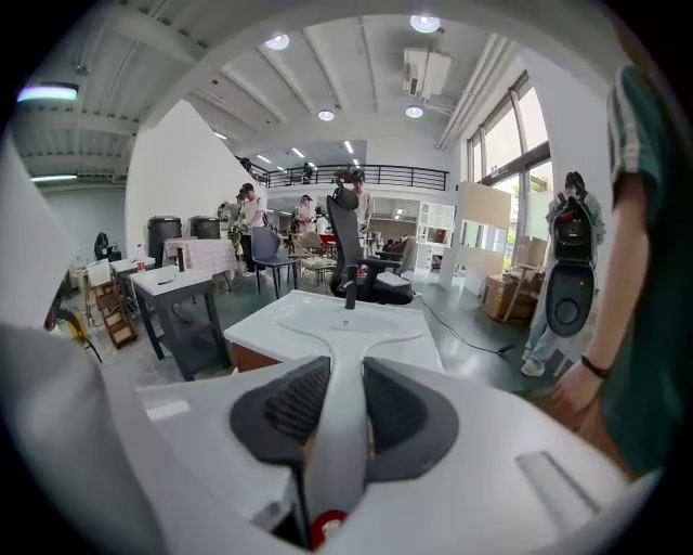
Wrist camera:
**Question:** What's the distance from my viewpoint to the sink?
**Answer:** approx. 46cm

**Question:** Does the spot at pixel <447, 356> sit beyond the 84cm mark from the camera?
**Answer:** yes

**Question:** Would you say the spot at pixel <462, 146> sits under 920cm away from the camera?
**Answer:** yes

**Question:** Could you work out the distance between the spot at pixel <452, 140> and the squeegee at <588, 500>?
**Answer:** I don't see the squeegee anywhere in the frame.

